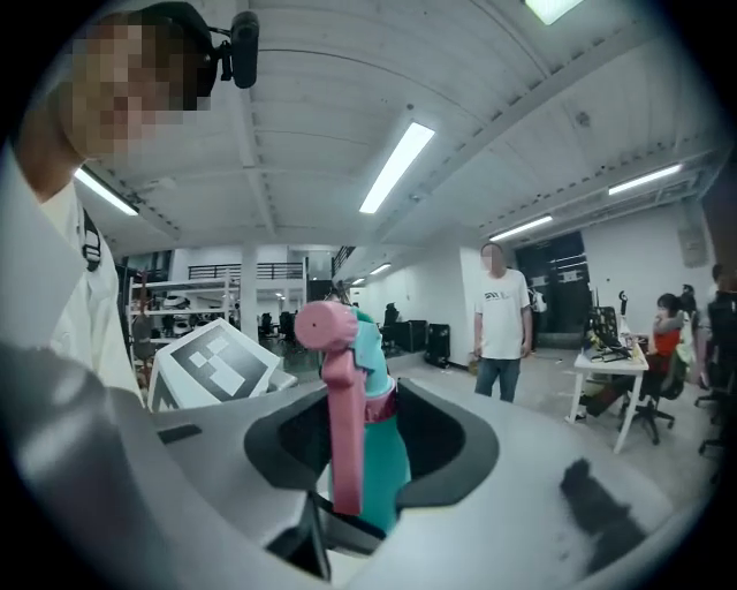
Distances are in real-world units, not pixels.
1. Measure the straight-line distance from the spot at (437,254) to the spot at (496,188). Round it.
roughly 193 cm
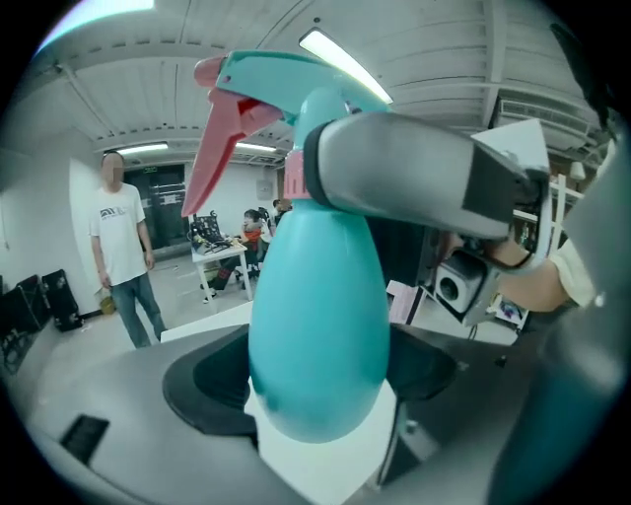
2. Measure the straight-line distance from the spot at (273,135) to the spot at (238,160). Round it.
roughly 175 cm
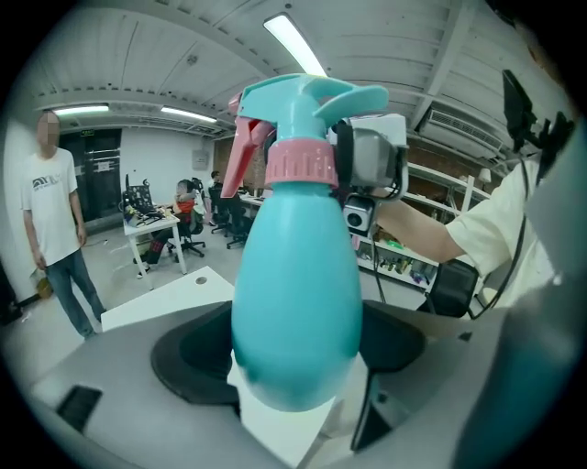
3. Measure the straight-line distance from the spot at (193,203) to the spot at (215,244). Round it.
roughly 106 cm
